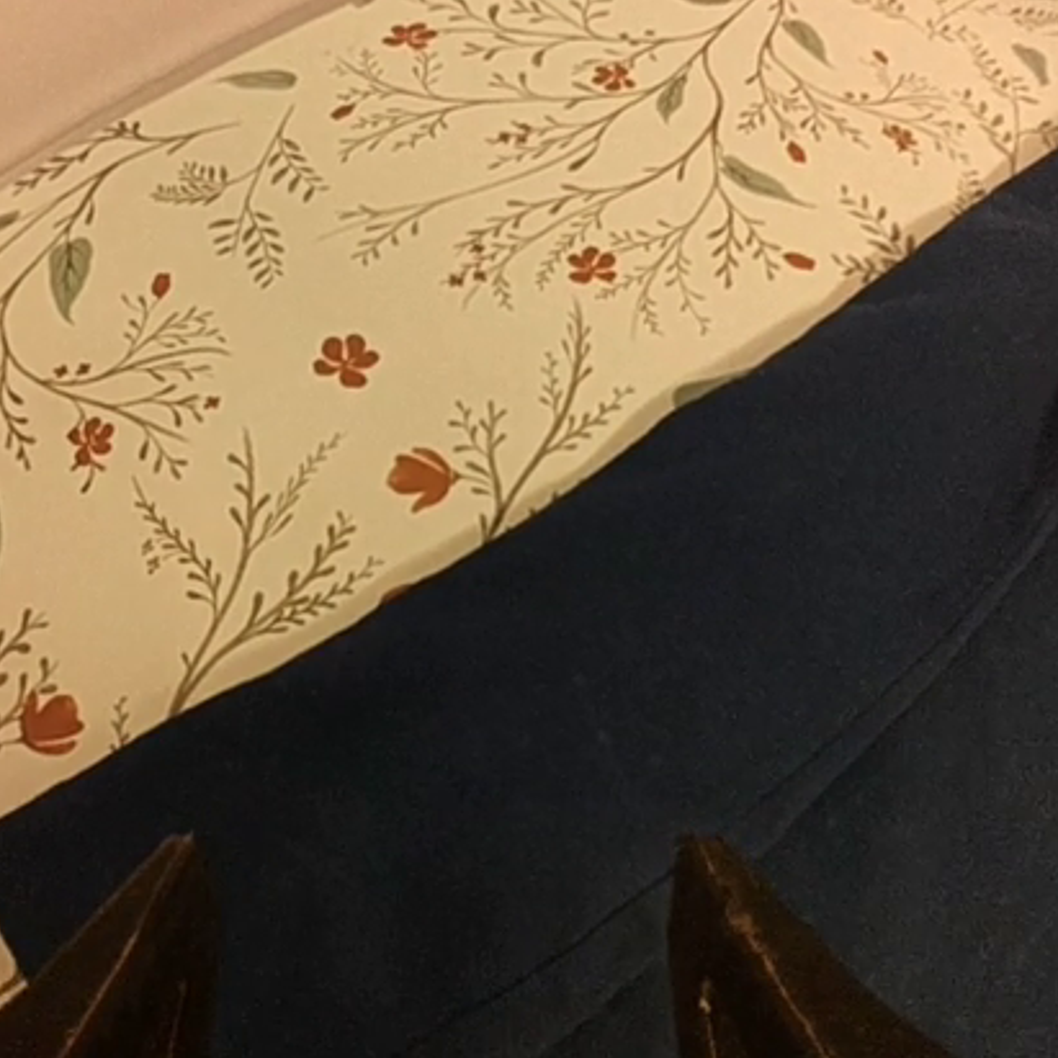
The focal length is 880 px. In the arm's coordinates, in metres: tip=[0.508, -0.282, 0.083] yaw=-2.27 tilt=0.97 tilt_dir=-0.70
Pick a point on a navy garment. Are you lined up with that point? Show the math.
Navy garment: at (907, 619)
Spot straight below the gripper: (447, 889)
Offset right in the image ≈ 0.109 m
Offset up in the image ≈ 0.052 m
Image right, in the arm's axes = (cos(yaw), sin(yaw)) = (cos(-2.27), sin(-2.27)) = (-0.644, -0.765)
Image up, in the arm's axes = (-sin(yaw), cos(yaw)) = (0.765, -0.644)
Move = offset right × image right + offset up × image up = 0.109 × (-0.644, -0.765) + 0.052 × (0.765, -0.644) = (-0.030, -0.117) m
Target = tip + move = (0.508, -0.282) + (-0.030, -0.117) = (0.478, -0.399) m
Length of the move = √((-0.030)² + (-0.117)²) = 0.121 m
Lined up (within 0.02 m)? 0.121 ≥ 0.02, so no
